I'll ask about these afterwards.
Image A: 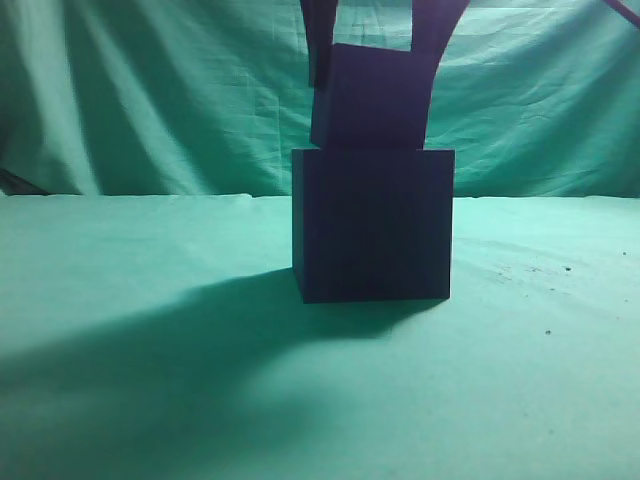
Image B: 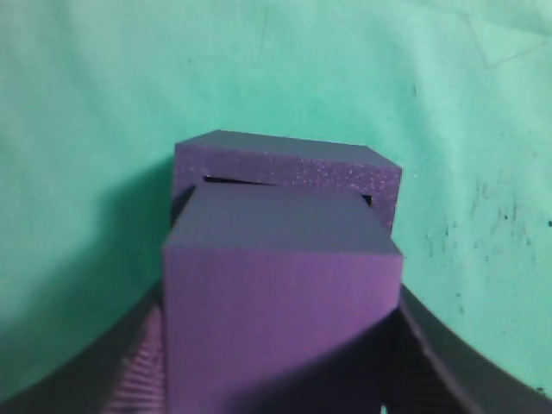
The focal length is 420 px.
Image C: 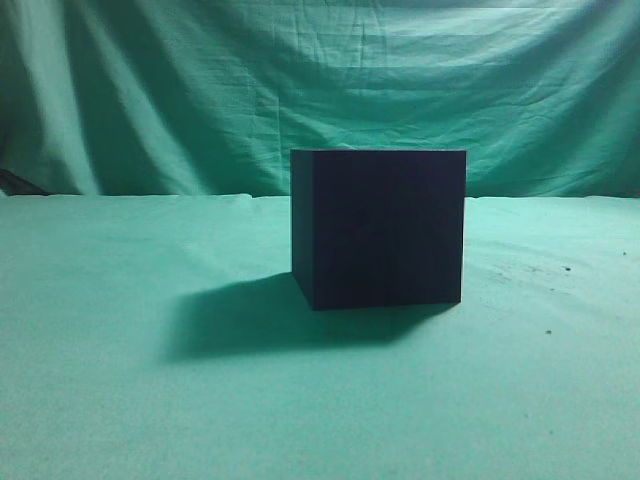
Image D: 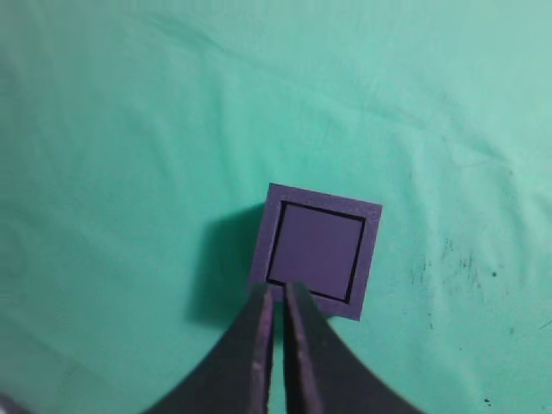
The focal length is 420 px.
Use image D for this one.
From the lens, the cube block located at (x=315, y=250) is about 296 mm away.
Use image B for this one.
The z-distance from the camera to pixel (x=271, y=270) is 99 mm.
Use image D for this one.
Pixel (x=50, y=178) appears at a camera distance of 422 mm.
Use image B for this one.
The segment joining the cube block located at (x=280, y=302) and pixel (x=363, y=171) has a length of 66 mm.
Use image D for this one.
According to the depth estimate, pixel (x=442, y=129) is 363 mm from the camera.
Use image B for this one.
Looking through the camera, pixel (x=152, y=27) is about 218 mm away.
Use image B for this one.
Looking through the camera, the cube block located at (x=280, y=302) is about 101 mm away.
